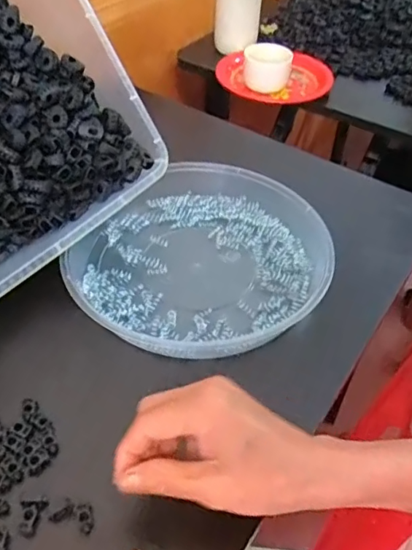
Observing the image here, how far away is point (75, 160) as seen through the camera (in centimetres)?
44.9

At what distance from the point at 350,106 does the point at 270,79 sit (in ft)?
0.385

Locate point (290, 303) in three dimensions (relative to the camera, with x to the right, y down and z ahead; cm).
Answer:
(7.3, 2.5, 45.2)

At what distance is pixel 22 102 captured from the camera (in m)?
0.457

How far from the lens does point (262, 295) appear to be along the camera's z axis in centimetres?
46.4

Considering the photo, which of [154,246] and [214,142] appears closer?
[154,246]

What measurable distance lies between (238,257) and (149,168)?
118mm

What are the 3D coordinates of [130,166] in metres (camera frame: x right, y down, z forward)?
(-0.069, -0.099, 0.473)

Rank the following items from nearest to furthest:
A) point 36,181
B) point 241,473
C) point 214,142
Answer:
1. point 241,473
2. point 36,181
3. point 214,142

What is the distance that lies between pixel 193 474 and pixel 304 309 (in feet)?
0.616

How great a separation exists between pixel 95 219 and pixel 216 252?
12.4cm

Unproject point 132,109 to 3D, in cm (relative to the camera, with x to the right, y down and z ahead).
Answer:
(-6.8, -15.2, 47.7)

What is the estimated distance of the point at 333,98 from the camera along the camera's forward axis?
2.382 feet

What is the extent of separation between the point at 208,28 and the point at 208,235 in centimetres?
53.3

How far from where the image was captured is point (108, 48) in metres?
0.452

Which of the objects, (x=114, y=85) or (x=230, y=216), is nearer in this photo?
(x=114, y=85)

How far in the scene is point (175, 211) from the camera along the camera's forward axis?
0.539 metres

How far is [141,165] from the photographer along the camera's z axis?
0.474 meters

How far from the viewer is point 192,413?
291mm

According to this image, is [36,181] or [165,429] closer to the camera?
[165,429]

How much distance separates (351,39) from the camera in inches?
32.97

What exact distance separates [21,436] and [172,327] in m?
0.136

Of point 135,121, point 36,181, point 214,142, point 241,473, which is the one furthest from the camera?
point 214,142
